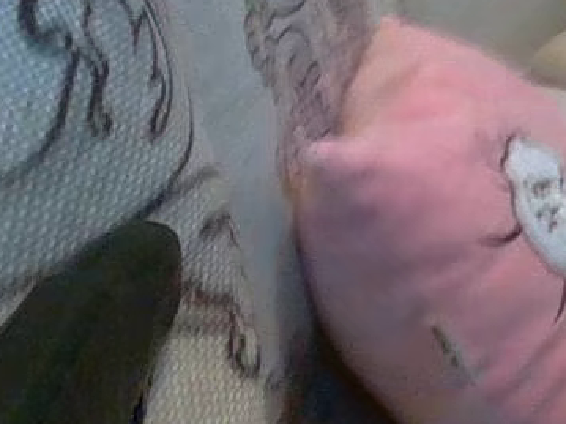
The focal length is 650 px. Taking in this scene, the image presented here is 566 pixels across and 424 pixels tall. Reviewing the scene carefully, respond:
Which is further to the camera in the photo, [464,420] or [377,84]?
[377,84]

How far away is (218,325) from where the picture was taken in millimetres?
130

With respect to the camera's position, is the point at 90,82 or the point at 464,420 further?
the point at 464,420

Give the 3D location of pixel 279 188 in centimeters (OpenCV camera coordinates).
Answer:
(-0.1, -0.9, 25.3)

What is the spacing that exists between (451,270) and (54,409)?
0.668 feet

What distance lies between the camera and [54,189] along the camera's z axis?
0.341 ft

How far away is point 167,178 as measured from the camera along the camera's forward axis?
129 millimetres

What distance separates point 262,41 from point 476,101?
131 millimetres

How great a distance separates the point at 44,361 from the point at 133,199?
0.055 m

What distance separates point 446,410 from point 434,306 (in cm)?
5.3

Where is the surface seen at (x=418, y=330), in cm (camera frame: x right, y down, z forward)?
(5.3, 4.7, 24.9)

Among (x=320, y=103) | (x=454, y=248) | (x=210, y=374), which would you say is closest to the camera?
(x=210, y=374)

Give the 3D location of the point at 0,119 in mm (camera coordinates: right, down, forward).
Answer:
(-41, -14, 98)

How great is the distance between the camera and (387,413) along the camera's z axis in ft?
1.083

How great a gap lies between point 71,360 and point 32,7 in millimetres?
61

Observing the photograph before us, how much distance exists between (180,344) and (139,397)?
0.027 metres

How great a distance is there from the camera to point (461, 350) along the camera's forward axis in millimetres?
251

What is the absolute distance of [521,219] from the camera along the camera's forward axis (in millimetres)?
272

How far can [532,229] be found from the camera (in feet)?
0.899

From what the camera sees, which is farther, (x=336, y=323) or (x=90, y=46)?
(x=336, y=323)

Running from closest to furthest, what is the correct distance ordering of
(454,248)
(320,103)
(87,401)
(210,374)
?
(87,401) < (210,374) < (454,248) < (320,103)

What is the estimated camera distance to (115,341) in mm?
78

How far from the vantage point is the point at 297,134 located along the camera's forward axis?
279mm
